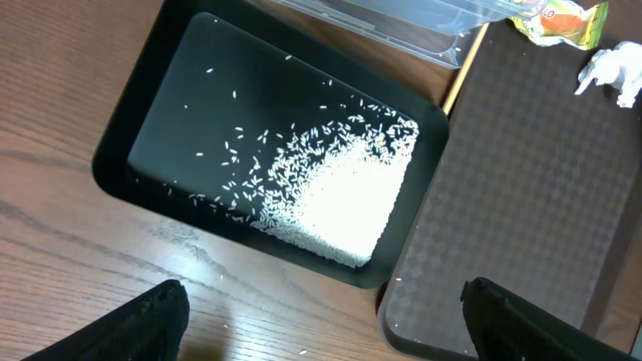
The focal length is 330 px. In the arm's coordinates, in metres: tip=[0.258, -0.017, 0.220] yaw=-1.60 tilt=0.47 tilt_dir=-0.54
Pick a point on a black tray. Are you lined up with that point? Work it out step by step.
Black tray: pixel (136, 160)
Where the gripper would land: (265, 203)
Error right in the image ≈ -0.114 m
Error up in the image ≈ 0.040 m
Image right, in the arm's axes = (cos(yaw), sin(yaw)) = (cos(-1.60), sin(-1.60)) = (-0.029, -1.000)
Image up, in the arm's axes = (-sin(yaw), cos(yaw)) = (1.000, -0.029)
Move = error right · image right + error up · image up = -0.114 · (-0.029, -1.000) + 0.040 · (1.000, -0.029) = (0.043, 0.113) m
Target = tip + move = (0.258, -0.017) + (0.043, 0.113) = (0.301, 0.096) m
Length of the move = √(0.043² + 0.113²) = 0.121 m
Lined up (within 0.02 m)? 0.121 ≥ 0.02, so no
